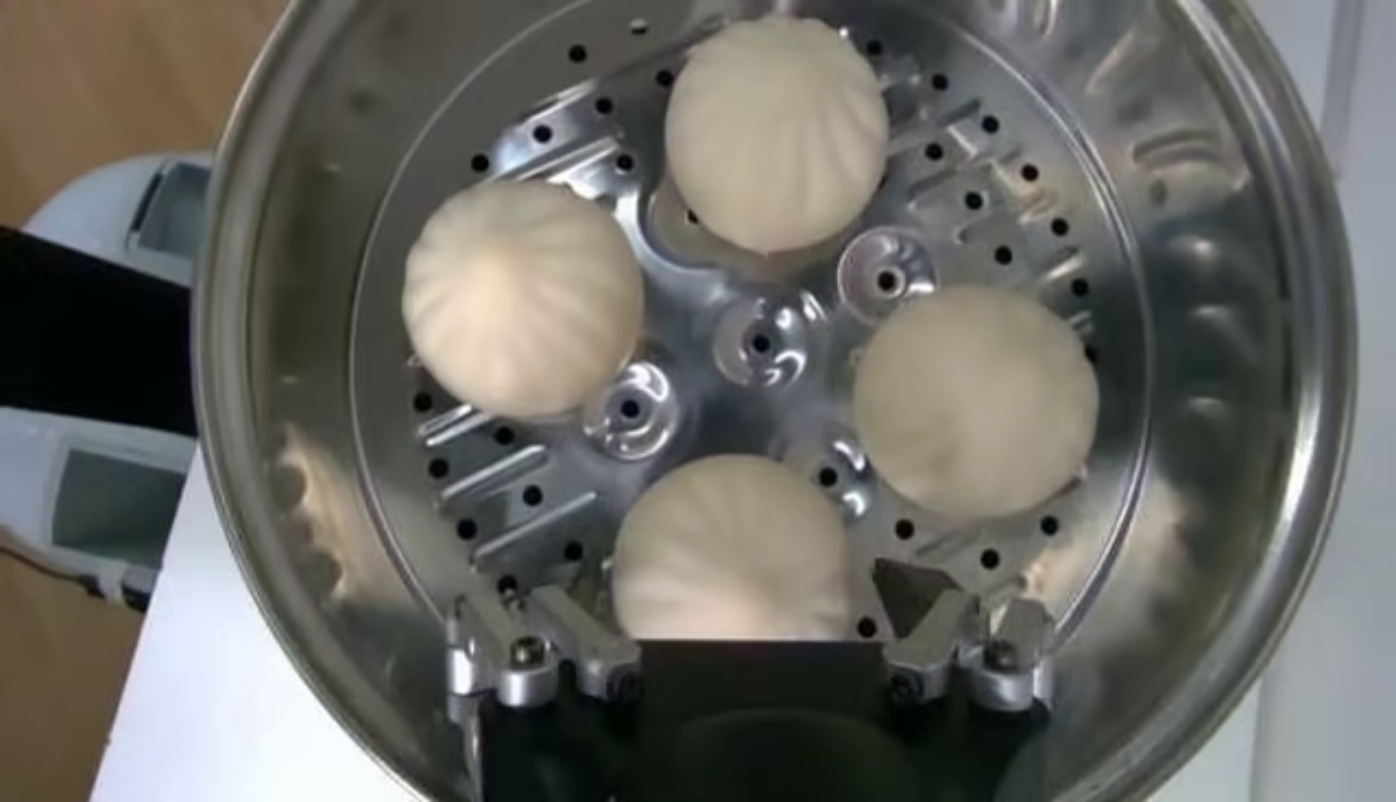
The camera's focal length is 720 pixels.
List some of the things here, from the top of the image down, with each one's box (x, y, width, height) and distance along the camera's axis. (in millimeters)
metal steamer pot: [196, 0, 1159, 800]; 230 mm
white steamed bun: [665, 15, 223, 238]; 219 mm
white steamed bun: [401, 181, 242, 237]; 201 mm
white steamed bun: [853, 285, 246, 234]; 209 mm
white steamed bun: [613, 455, 238, 186]; 193 mm

